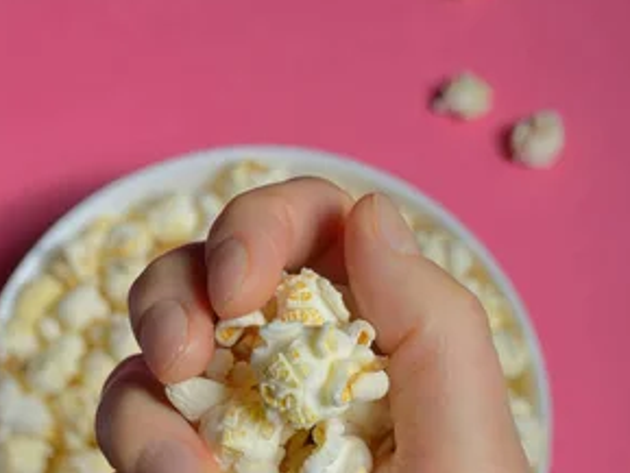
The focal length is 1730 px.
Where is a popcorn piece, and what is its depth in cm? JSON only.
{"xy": [315, 371], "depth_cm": 43.7}
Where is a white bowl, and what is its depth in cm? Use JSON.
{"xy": [125, 199], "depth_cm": 59.8}
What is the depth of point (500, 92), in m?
0.663
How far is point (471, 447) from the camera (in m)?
0.456
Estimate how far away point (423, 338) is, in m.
0.463
